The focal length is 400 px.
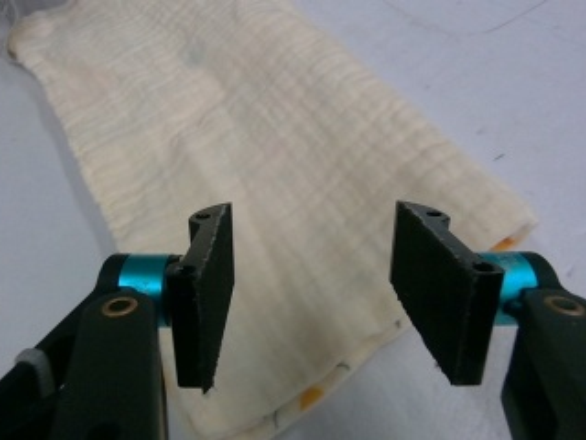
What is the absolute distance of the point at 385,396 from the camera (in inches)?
5.04

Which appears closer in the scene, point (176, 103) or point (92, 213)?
point (92, 213)

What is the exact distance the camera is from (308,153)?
6.52 inches

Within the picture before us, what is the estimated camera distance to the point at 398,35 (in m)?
0.213

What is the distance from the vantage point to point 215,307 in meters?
0.081

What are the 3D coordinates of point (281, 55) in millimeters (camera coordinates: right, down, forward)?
(-6, -77, 187)

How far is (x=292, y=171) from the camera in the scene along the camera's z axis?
16.7cm

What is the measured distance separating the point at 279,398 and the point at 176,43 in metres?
0.204

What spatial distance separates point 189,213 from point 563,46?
0.192 meters

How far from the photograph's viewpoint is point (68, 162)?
19.8cm

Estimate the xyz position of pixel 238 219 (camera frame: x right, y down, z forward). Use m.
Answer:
(-0.023, 0.000, 0.165)

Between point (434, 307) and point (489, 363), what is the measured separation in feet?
0.212

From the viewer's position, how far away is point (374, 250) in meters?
0.140

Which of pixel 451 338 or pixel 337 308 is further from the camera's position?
pixel 337 308

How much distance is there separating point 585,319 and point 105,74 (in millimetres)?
249

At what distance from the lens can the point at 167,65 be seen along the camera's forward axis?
0.225 metres

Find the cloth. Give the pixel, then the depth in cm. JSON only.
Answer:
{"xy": [270, 156], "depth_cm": 17.4}

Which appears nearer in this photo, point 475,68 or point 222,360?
point 222,360
